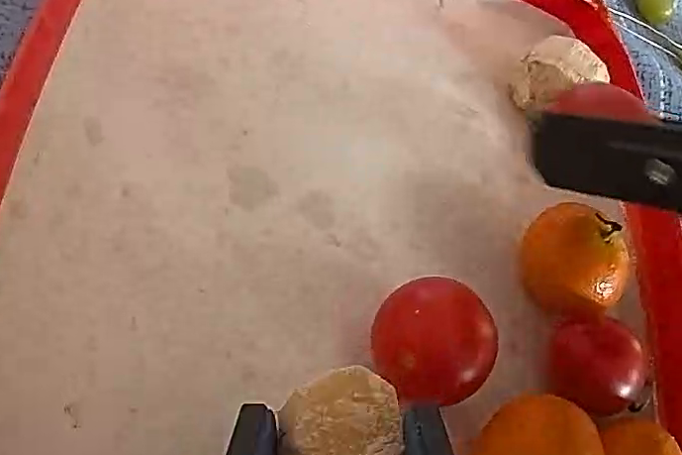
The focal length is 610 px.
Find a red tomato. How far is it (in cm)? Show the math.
Pixel: (433, 340)
Endpoints: (370, 341), (498, 341)
Size in pixels = 498 − 370 = 128 px
True size ≈ 3.2 cm
Distance = focal length × true size / size in pixels = 610 × 3.2 / 128 = 15.2 cm
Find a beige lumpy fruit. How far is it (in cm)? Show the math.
Pixel: (341, 447)
Endpoints: (282, 440), (401, 430)
Size in pixels = √((401 − 282)² + (440 − 430)²) = 119 px
True size ≈ 2.3 cm
Distance = focal length × true size / size in pixels = 610 × 2.3 / 119 = 11.8 cm
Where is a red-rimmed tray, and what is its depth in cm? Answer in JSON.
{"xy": [22, 90], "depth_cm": 13.1}
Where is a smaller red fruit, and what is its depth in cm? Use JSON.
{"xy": [598, 365], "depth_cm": 15.8}
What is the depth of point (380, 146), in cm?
19.0
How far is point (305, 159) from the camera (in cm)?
17.8
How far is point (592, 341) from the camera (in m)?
0.161
